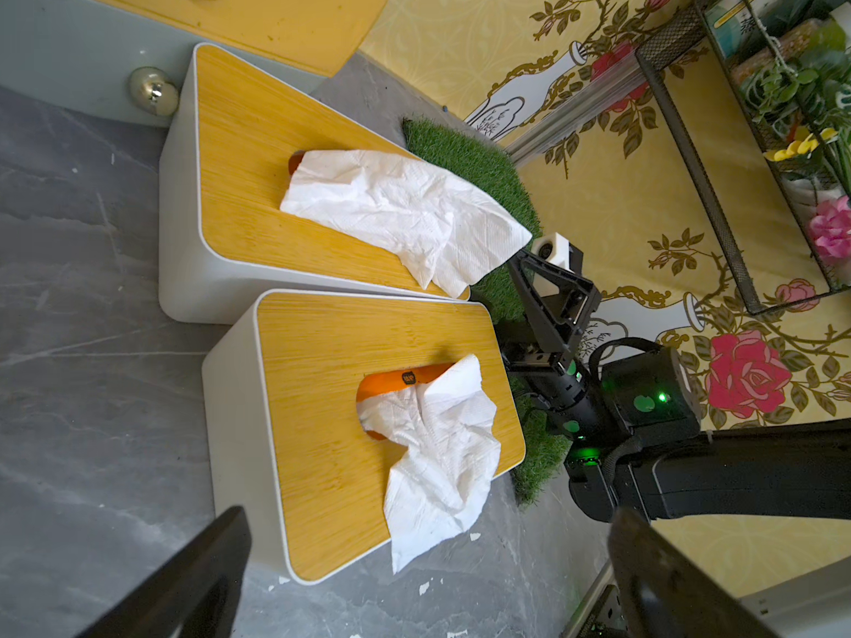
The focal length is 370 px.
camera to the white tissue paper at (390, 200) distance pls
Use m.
0.216 metres.
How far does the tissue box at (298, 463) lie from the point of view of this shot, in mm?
168 millimetres.
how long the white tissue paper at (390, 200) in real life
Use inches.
5.2 inches.
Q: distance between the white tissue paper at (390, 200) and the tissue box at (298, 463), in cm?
14.1 centimetres.
